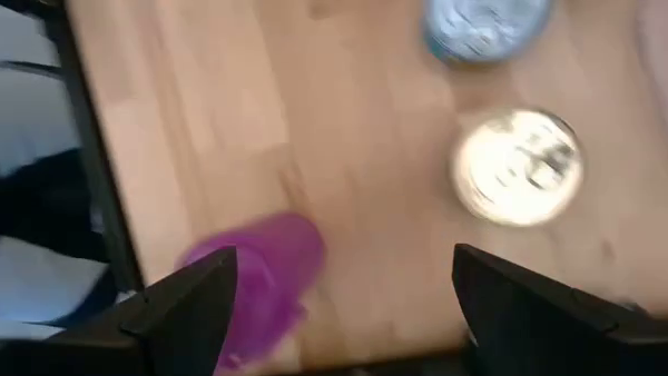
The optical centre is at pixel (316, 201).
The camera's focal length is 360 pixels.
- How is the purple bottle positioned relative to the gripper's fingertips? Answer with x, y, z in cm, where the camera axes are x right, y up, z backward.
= [-4.1, -2.4, -8.2]
